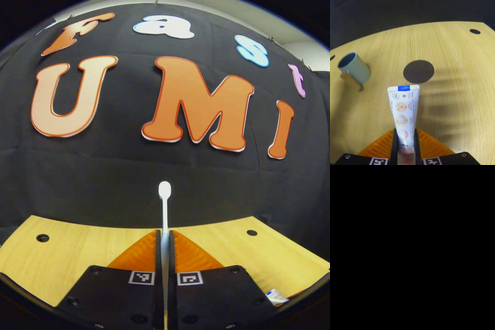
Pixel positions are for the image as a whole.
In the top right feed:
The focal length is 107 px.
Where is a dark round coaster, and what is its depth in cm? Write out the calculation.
Position in the image: (418, 71)
Edges: (403, 71), (434, 71)
Span in pixels = 434 - 403 = 31 px
True span ≈ 9.0 cm
Depth = focal length * true span / span in pixels = 107 * 9.0 / 31 = 31.1 cm
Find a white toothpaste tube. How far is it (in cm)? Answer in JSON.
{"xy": [404, 107], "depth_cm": 11.4}
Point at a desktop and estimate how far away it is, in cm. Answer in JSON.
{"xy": [472, 94], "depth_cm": 21.8}
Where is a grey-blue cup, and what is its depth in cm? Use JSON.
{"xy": [354, 67], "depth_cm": 27.2}
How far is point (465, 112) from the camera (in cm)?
20.0
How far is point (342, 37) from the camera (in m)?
0.547
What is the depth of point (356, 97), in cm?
30.3
